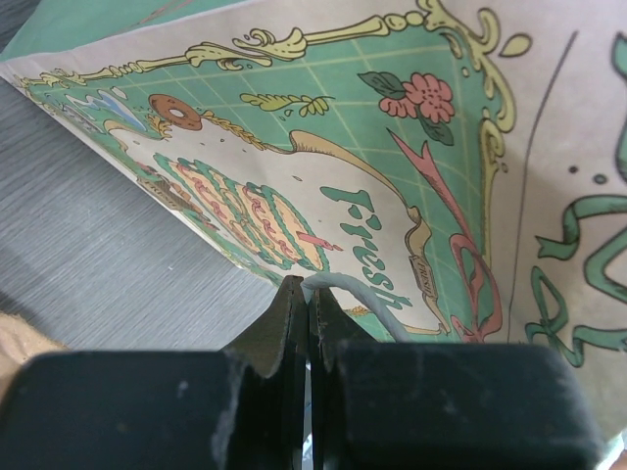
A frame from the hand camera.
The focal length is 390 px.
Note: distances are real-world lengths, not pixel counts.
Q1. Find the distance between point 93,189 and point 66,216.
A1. Estimated: 2.3 cm.

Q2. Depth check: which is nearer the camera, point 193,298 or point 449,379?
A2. Point 449,379 is closer to the camera.

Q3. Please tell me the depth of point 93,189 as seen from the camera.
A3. It's 23.6 cm away.

